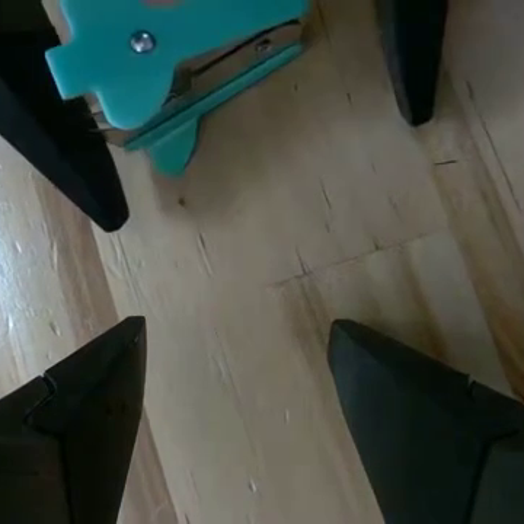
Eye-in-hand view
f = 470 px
Q: left/right distance from the fingertips to the small teal stapler remover
In cm, please.
A: Left: 1.8 cm.
Q: Vertical offset of the small teal stapler remover w.r.t. gripper axis, gripper frame. In cm, please.
A: Up: 6.3 cm.
Q: Tell me how much farther the gripper must advance to line up with the small teal stapler remover. In cm, please.
A: 0.6 cm.
